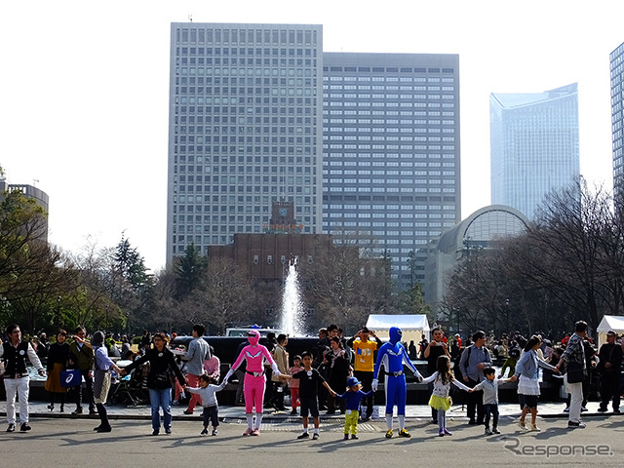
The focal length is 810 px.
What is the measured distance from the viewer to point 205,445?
43.0ft

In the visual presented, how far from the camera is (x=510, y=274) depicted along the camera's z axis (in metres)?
58.4

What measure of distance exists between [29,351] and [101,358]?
1330mm

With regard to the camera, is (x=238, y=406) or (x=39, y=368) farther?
(x=238, y=406)

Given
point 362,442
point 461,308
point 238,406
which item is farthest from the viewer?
point 461,308

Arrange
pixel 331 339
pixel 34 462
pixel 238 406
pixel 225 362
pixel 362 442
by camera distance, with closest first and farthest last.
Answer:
pixel 34 462, pixel 362 442, pixel 331 339, pixel 238 406, pixel 225 362

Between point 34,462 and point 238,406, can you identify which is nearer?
point 34,462

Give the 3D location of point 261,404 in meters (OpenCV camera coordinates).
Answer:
(-0.91, 3.09, 14.67)

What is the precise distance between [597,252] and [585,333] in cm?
3143

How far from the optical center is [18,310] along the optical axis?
58594 mm

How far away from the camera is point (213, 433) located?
14.6 metres

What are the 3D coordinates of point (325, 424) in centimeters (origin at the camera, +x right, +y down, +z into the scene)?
(27, 390, 1655)

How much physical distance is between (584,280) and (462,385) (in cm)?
3651

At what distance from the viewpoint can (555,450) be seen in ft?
40.5

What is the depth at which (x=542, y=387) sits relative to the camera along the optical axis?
22.0 meters

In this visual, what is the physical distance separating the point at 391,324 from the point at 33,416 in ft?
97.7

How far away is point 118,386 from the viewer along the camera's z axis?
20.3 m

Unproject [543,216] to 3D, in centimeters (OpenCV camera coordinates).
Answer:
(1608, -118, 5616)

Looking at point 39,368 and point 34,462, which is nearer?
point 34,462

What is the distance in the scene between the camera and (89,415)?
17.5 metres

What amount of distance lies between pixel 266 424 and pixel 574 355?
646 centimetres

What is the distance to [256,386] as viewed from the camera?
1456cm

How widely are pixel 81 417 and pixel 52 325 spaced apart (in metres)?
48.5
